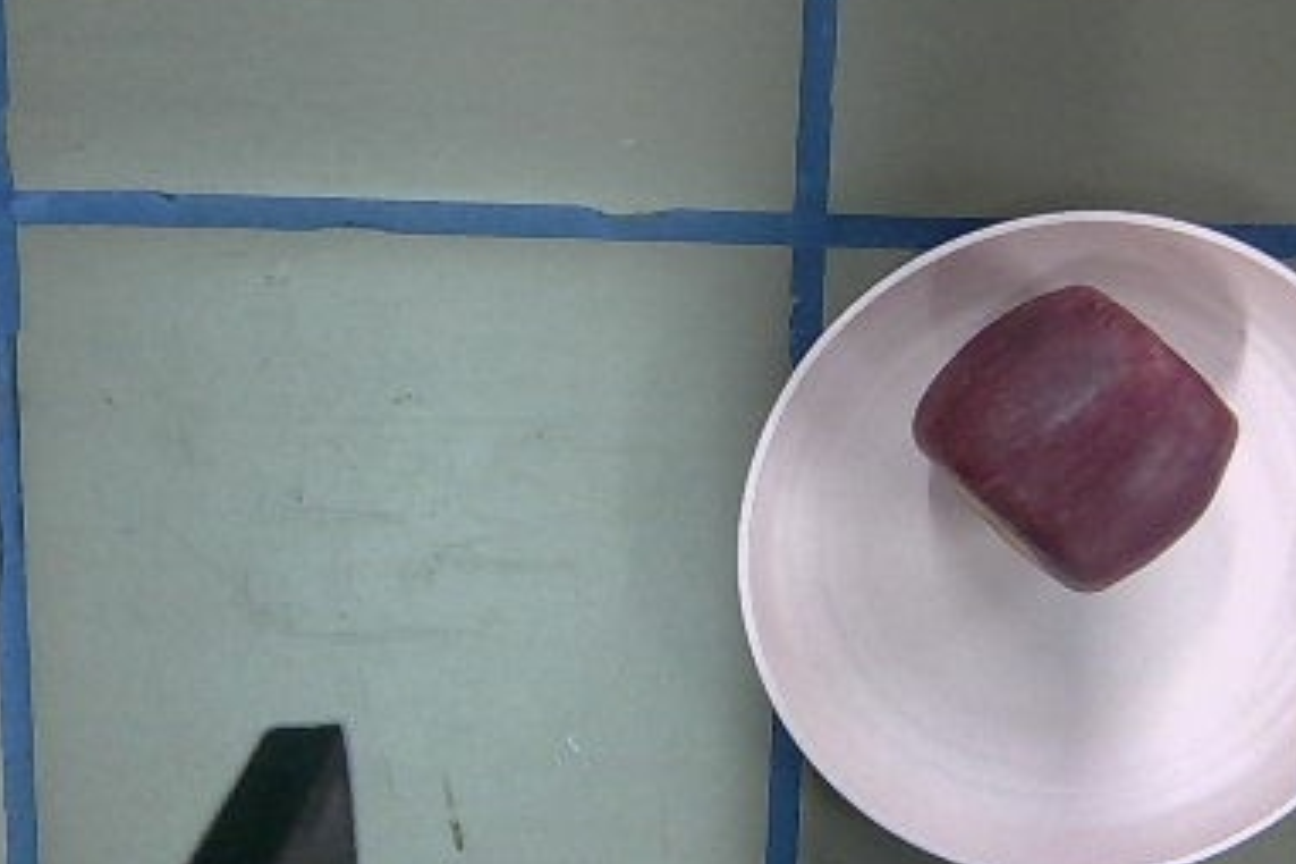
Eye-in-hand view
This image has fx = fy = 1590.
After setting the jaws for the wide pale pink plate at (1028,726) and then reaching for the dark red apple, is the jaw gap too wide or too narrow?
Answer:
too wide
If a gripper is opened to exactly fit the dark red apple and then used on the wide pale pink plate at (1028,726), would the opening be too wide or too narrow?
Answer:
too narrow
To keep a napkin apart from the dark red apple, which side of the photo, left or right, should it be placed on?
Answer:
left
